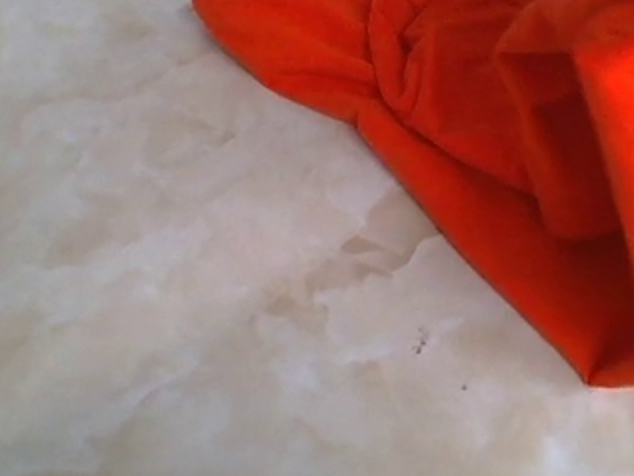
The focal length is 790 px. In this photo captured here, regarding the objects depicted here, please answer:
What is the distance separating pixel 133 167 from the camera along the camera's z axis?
30.3 centimetres

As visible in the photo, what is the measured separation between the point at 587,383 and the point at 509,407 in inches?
1.13

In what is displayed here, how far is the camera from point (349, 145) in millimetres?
315

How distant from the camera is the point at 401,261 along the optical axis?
0.289 m

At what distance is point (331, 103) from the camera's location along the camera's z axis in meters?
0.318

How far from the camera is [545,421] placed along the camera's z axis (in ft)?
0.860

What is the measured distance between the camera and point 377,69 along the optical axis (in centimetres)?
31.5

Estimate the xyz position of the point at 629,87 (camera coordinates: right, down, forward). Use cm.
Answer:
(7.8, -3.8, 19.1)

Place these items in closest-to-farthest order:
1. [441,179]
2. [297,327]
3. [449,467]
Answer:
[449,467] → [297,327] → [441,179]

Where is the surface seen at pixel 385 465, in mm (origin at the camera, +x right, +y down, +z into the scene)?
(22, 70, 252)

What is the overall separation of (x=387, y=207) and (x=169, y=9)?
0.138m

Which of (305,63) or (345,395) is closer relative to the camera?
(345,395)

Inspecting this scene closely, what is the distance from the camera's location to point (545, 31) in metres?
0.219

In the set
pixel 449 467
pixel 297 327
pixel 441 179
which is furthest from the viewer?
pixel 441 179

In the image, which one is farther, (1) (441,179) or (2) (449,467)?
(1) (441,179)

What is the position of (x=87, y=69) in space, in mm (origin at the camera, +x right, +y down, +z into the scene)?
(-96, -71, 327)

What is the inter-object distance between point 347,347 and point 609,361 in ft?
0.290

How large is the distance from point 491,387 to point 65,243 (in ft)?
0.514

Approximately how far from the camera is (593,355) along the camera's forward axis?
0.268 metres

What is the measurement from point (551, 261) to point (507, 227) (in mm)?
20

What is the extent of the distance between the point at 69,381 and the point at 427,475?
0.117 meters

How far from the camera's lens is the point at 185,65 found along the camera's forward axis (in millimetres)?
331
